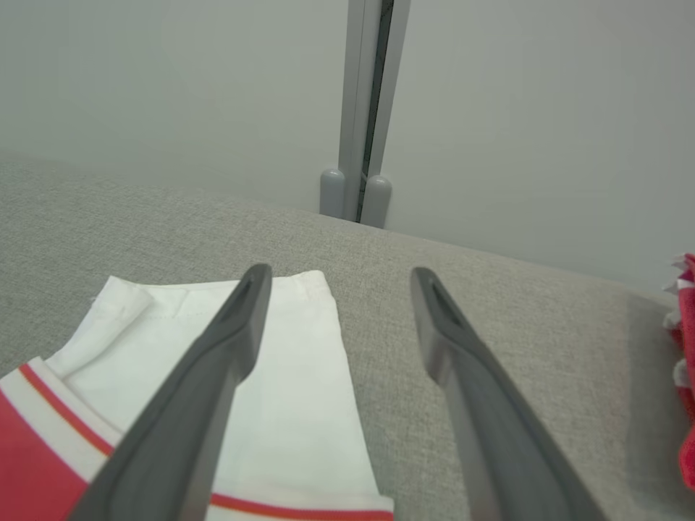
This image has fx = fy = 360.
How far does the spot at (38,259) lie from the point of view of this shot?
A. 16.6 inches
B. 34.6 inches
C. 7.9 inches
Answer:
C.
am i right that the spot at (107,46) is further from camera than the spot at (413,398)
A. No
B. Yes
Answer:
B.
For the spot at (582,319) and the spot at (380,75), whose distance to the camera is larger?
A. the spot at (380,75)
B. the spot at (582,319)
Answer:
A.
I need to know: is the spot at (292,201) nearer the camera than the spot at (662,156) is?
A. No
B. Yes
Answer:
A.
